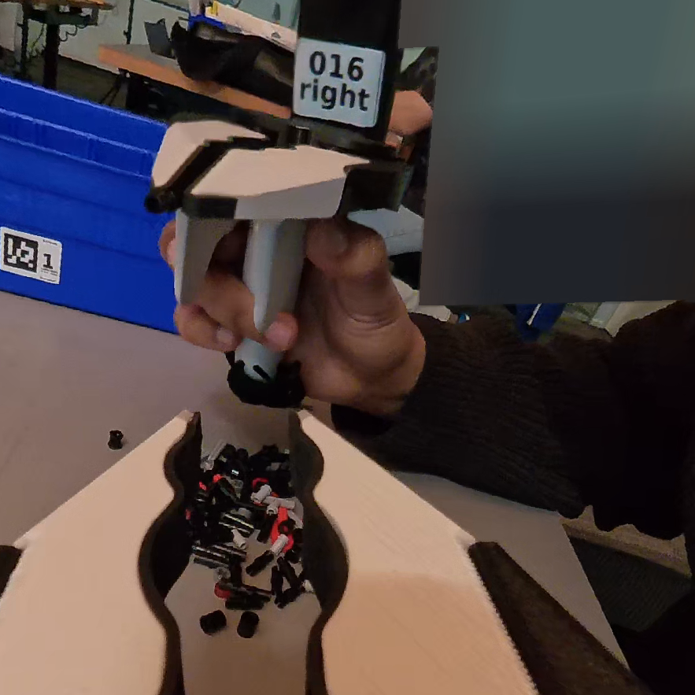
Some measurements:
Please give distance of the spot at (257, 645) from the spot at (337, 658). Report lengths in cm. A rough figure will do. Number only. 18
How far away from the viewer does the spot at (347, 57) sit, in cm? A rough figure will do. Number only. 30
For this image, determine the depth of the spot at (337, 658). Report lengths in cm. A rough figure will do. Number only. 7
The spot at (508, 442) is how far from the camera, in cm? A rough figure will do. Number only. 40
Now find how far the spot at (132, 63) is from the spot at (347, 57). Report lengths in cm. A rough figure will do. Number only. 149
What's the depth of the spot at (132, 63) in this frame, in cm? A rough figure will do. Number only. 160
